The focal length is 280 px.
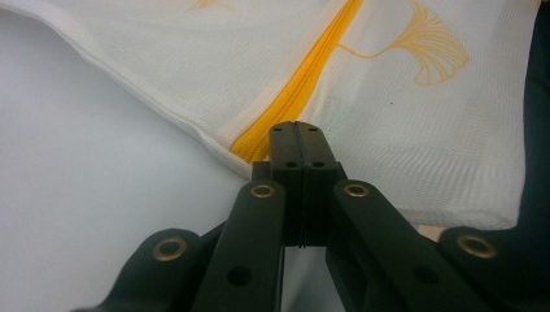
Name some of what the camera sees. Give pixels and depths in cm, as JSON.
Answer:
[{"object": "zipper", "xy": [305, 85], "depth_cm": 12.5}]

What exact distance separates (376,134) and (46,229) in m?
0.129

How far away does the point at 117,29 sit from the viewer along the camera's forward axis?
14.7 centimetres

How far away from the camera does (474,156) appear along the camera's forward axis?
4.11 inches

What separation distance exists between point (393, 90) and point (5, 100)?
18.1 centimetres

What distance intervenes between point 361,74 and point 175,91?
85mm

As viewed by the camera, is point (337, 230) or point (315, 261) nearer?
point (337, 230)

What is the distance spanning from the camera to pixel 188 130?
0.116 meters

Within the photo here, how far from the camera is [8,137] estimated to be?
0.123 meters

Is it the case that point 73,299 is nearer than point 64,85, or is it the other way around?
point 73,299

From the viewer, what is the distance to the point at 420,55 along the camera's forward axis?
14.1cm

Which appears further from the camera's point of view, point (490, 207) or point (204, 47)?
point (204, 47)

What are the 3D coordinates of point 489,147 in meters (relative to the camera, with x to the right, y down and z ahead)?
(0.082, -0.003, 0.106)

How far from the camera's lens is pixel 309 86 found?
12.5 centimetres

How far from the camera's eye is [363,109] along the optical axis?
119 millimetres

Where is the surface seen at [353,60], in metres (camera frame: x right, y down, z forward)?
(0.039, -0.047, 0.139)

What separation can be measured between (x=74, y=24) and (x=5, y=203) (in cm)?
9.7

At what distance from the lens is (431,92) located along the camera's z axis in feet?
0.406
